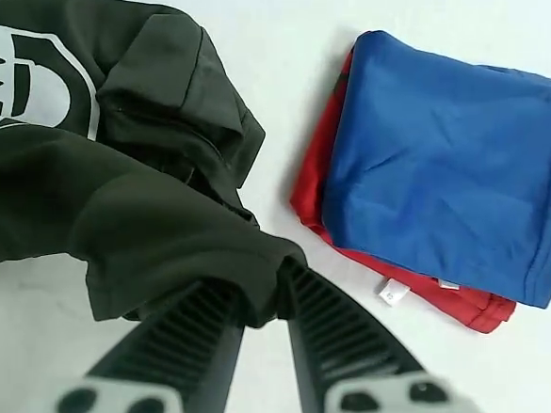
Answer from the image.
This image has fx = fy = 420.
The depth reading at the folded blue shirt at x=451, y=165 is 0.252m.
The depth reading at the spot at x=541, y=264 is 0.252m.
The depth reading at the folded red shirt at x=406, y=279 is 0.271m.
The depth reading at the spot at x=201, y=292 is 0.111m.
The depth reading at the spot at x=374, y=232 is 0.234m.
